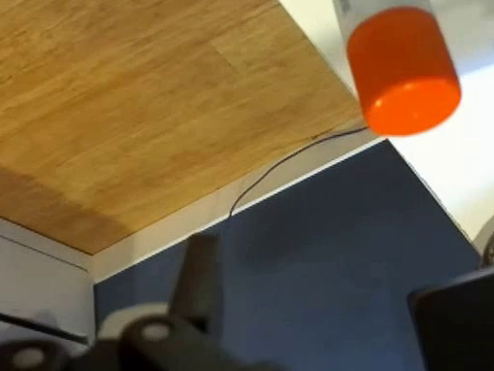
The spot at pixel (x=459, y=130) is 0 cm above the work surface.
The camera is 21 cm above the work surface.
